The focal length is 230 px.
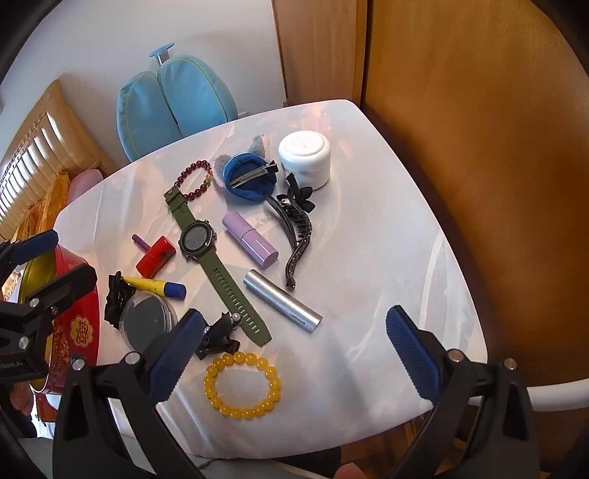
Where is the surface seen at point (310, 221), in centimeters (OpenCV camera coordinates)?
(1.3, -2.5, 23.2)

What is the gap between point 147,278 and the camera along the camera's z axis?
0.741 feet

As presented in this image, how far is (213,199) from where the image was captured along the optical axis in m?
0.28

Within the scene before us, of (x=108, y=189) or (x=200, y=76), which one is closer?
(x=108, y=189)

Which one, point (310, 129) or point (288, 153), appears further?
point (310, 129)

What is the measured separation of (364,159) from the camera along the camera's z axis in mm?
292

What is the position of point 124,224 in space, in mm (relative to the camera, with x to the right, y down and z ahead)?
(-281, -35, 286)

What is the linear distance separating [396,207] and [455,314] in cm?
14.6

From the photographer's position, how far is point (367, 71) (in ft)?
1.03

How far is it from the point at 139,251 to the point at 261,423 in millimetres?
267

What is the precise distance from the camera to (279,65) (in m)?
0.83

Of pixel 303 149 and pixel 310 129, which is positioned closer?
pixel 303 149

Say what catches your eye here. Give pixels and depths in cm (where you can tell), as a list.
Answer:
- dark red bead bracelet (193,181)
- white table (387,258): 23.0 cm
- white jar (306,158): 22.4 cm
- small black bow clip (217,334): 18.5 cm
- silver tube (282,300): 20.5 cm
- green watch (197,240): 24.7 cm

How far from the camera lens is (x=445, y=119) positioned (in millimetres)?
202

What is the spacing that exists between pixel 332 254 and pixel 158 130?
773 mm

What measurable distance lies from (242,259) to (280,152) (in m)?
0.13

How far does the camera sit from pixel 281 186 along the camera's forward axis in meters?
0.28

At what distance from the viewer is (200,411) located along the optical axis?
0.567 ft
